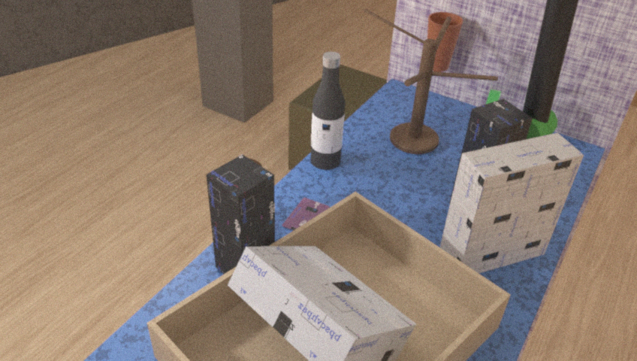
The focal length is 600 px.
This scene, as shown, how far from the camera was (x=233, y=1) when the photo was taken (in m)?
2.30

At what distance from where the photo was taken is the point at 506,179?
2.771 ft

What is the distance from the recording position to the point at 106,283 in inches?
74.94

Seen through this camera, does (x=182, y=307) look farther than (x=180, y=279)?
No

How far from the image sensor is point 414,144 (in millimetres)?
1222

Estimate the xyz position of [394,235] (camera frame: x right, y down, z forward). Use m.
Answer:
(0.123, 0.089, 0.963)

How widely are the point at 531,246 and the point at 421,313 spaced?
0.23m

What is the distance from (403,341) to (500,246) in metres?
0.24

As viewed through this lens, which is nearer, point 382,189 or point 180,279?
point 180,279

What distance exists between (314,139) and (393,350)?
1.522 ft

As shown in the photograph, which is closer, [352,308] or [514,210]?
[352,308]

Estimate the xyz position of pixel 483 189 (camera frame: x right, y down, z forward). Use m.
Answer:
(0.232, 0.013, 0.840)

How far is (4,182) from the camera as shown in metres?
2.27

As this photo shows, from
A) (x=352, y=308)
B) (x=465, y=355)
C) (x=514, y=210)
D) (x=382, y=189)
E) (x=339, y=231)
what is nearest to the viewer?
(x=352, y=308)

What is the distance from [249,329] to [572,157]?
1.749 feet

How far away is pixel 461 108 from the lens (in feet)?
4.47

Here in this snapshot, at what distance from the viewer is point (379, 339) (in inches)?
29.38

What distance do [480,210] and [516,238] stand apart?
124mm

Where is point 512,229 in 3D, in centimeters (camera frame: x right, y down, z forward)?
(30.2, 7.5, 92.7)

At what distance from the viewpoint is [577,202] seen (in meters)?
1.12

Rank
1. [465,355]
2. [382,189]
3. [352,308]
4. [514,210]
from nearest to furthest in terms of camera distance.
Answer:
[352,308], [465,355], [514,210], [382,189]

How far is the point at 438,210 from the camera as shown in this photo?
108.7cm

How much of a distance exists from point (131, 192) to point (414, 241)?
1.57 metres
